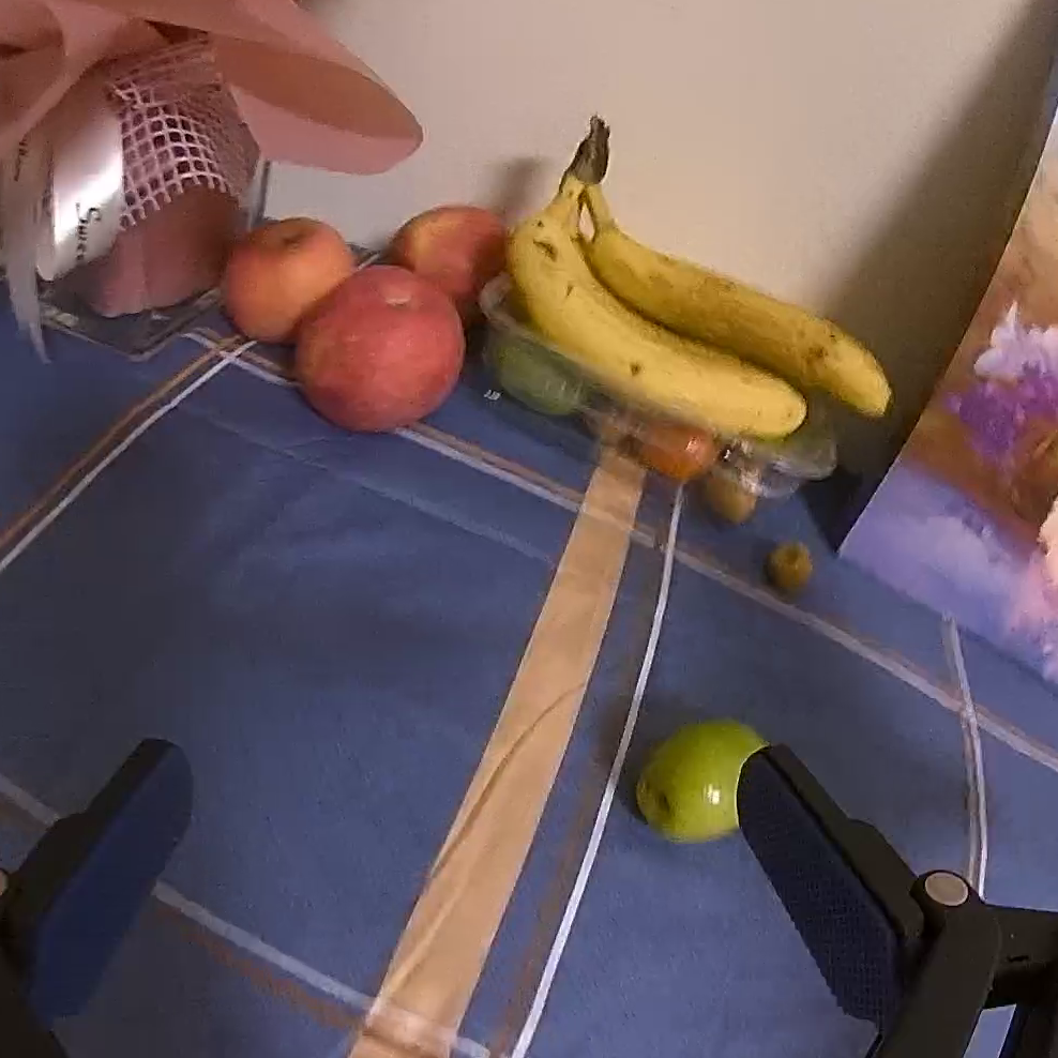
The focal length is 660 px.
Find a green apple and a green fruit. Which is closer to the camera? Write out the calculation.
Green apple: at (689, 782), depth ≈ 18.9 cm
Green fruit: at (528, 371), depth ≈ 31.0 cm
Depths: 18.9 < 31.0
Answer: green apple
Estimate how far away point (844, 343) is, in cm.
28.1
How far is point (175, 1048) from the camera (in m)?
0.128
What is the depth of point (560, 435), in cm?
33.3
